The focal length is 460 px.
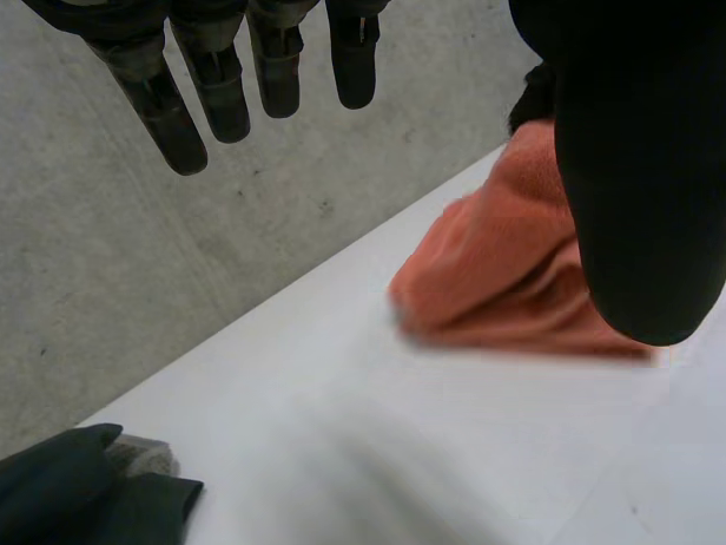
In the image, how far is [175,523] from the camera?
0.966ft

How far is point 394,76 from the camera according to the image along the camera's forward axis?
2.563 feet

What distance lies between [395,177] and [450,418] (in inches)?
22.38

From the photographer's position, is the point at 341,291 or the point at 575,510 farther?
the point at 341,291

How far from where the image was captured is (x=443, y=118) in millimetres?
846

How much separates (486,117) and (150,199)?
63.2 cm

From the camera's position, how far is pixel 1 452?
1.769 feet

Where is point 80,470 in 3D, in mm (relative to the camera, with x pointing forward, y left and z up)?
(294, 180, -126)

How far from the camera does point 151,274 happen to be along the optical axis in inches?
23.96

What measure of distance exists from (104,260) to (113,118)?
0.575 feet

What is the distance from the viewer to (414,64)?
2.627 ft

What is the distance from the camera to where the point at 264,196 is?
26.81 inches

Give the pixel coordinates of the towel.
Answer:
(509, 263)

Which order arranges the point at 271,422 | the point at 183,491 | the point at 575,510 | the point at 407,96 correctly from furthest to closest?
the point at 407,96, the point at 271,422, the point at 183,491, the point at 575,510

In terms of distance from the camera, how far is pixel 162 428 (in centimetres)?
45.4

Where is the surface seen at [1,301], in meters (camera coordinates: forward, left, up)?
(0.527, 0.411, -0.033)

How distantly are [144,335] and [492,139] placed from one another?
0.712 m

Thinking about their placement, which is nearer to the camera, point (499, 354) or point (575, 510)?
point (575, 510)
